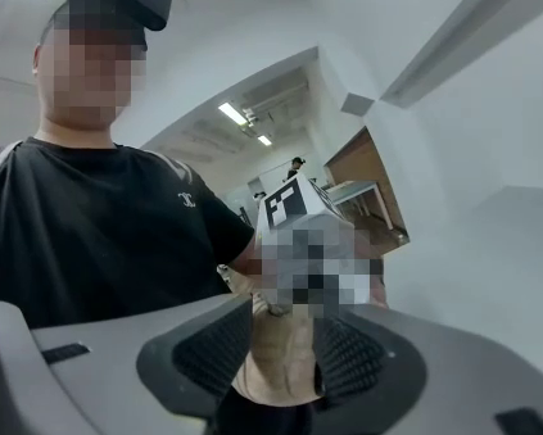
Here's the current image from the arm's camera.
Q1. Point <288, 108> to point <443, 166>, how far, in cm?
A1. 443.1 cm.

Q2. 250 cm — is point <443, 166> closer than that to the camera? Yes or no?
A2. Yes.

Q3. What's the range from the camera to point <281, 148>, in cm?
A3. 525.9 cm.

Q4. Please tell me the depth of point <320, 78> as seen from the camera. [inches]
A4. 91.1 in.

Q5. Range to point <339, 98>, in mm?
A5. 1450 mm.

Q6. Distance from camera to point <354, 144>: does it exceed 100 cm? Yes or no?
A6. Yes.

